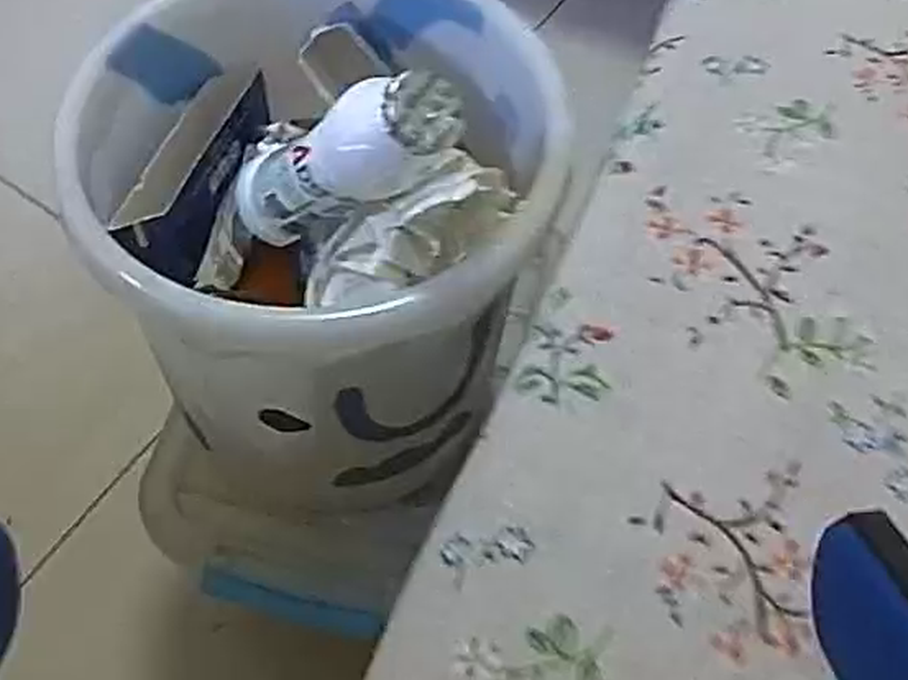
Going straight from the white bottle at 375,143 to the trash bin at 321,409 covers 113 mm.
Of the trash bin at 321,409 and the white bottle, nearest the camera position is the white bottle.
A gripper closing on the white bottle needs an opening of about 30 mm.
